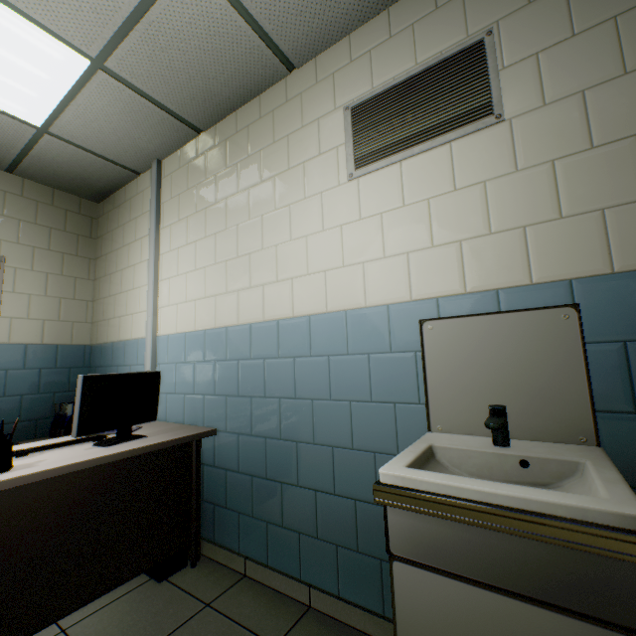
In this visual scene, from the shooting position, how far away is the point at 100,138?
274 cm

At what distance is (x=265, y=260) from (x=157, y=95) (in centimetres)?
149

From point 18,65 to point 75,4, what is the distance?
0.70 m

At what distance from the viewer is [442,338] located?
147cm

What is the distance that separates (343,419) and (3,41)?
3002 mm

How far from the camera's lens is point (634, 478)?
1094 millimetres

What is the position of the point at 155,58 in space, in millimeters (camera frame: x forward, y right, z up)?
(2045, -1045, 1671)

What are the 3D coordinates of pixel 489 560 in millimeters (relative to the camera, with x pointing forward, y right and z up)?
(813, 439, -622)

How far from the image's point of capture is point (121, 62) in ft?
6.77

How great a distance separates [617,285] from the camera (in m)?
1.16

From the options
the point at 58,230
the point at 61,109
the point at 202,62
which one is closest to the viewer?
the point at 202,62

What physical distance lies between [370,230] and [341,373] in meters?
0.81

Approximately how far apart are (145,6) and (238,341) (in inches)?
78.5

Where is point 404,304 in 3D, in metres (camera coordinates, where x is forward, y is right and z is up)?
(1.60, 0.44, 0.07)

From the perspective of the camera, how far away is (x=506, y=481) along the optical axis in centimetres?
110

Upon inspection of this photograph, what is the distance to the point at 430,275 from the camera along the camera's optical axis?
1.54 meters

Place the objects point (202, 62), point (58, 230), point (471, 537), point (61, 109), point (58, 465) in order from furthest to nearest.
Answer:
point (58, 230), point (61, 109), point (202, 62), point (58, 465), point (471, 537)

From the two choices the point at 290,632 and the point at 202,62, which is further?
the point at 202,62

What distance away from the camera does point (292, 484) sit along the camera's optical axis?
1888 millimetres

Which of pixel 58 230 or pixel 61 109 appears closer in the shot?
pixel 61 109

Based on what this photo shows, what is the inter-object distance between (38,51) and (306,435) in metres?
2.88

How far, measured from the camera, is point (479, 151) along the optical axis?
1.47m

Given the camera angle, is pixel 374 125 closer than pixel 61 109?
Yes
